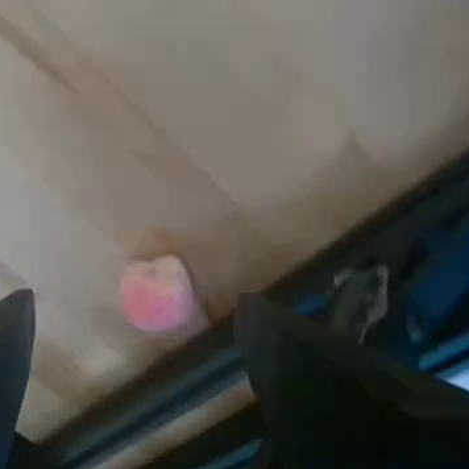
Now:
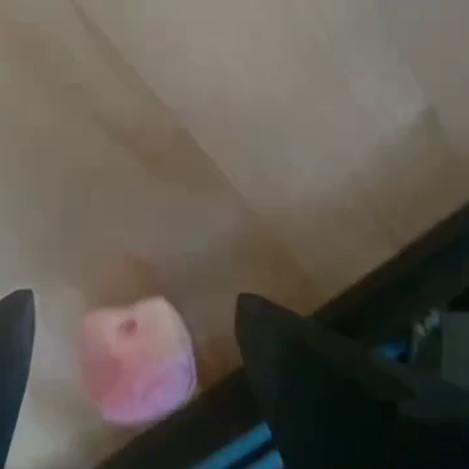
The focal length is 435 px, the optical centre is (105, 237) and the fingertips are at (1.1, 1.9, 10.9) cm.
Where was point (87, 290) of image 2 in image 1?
[125, 249]
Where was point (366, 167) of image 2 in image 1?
[311, 179]
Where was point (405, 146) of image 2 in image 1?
[338, 166]
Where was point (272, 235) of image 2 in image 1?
[249, 221]
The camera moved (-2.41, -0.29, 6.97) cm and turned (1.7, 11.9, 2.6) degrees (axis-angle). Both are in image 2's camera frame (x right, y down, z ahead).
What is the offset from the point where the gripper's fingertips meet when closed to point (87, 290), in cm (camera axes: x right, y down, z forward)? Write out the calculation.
In image 1: (125, 249)
Lens distortion: small
Without the rotation = (125, 249) rotated by (-1.7, -11.9, -2.6) degrees = (35, 263)
Shift in x = 35 - 87 = -52 px
Pixels from centre = 35 - 105 = -70 px
Depth = (focal length · move right - pixels from centre · move ahead) / shift = (435 · (-2.41) - (-70) · 6.97) / (-52) = (-1048.35 - (-487.9)) / (-52) = -560.45 / (-52) = 10.8 cm
Right of the camera = (x - centre x) · depth / focal length = (87 - 105) · 10.8 / 435 = -0.4 cm
Down from the camera = (y - centre y) · depth / focal length = (290 - 237) · 10.8 / 435 = 1.3 cm
From the fingertips = (right, down, depth) - fingertips = (-0.4, 1.3, 10.8) - (1.1, 1.9, 10.9) = (-1.5, -0.6, -0.1) cm
Between the fingers? yes
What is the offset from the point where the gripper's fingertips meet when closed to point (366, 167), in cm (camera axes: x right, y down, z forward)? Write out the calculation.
In image 1: (311, 179)
Lens distortion: small
Without the rotation = (311, 179) rotated by (-1.7, -11.9, -2.6) degrees = (206, 189)
Shift in x = 206 - 366 = -160 px
Pixels from centre = 206 - 105 = 101 px
Depth = (focal length · move right - pixels from centre · move ahead) / shift = (435 · (-2.41) - 101 · 6.97) / (-160) = (-1048.35 - 703.97) / (-160) = -1752.32 / (-160) = 11.0 cm
Right of the camera = (x - centre x) · depth / focal length = (366 - 105) · 11.0 / 435 = 6.6 cm
Down from the camera = (y - centre y) · depth / focal length = (167 - 237) · 11.0 / 435 = -1.8 cm
From the fingertips = (right, down, depth) - fingertips = (6.6, -1.8, 11.0) - (1.1, 1.9, 10.9) = (5.5, -3.7, 0.1) cm
Between the fingers? no
